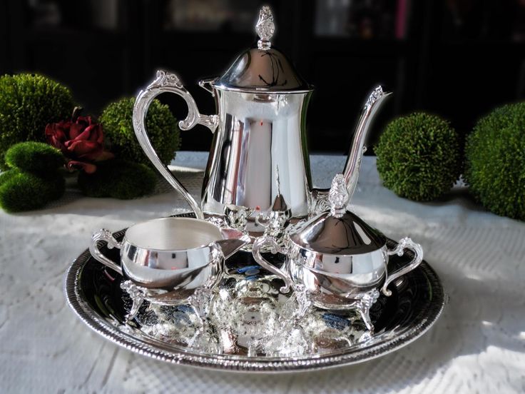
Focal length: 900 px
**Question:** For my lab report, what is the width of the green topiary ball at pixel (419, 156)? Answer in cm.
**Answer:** Around 10.0 cm across.

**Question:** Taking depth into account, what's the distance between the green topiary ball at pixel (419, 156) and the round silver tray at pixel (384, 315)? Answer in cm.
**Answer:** Looks like 34.0 cm.

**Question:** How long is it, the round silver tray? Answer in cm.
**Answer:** My estimate is 29.7 cm.

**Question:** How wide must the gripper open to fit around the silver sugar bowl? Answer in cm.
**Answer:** About 13.4 cm.

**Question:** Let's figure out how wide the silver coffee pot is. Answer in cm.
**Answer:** Approximately 21.4 cm.

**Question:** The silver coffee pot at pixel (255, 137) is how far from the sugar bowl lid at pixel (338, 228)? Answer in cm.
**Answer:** About 14.0 cm.

